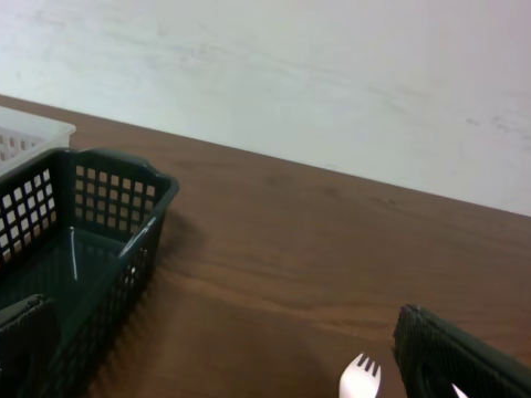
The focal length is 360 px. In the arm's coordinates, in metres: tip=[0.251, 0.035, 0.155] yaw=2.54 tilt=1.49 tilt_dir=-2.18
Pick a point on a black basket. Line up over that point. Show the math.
Black basket: at (39, 243)
Going straight down, the gripper lands: below the picture
Error right in the picture ≈ -0.157 m
Error up in the picture ≈ 0.200 m
Picture right, in the arm's axes = (cos(yaw), sin(yaw)) = (cos(2.54), sin(2.54)) = (-0.824, 0.566)
Picture up, in the arm's axes = (-sin(yaw), cos(yaw)) = (-0.566, -0.824)
Move = error right × picture right + error up × picture up = -0.157 × (-0.824, 0.566) + 0.200 × (-0.566, -0.824) = (0.016, -0.254) m
Target = tip + move = (0.251, 0.035) + (0.016, -0.254) = (0.267, -0.219) m
Length of the move = √(0.016² + (-0.254)²) = 0.255 m
Already lined up (within 0.02 m)? 0.255 ≥ 0.02, so no
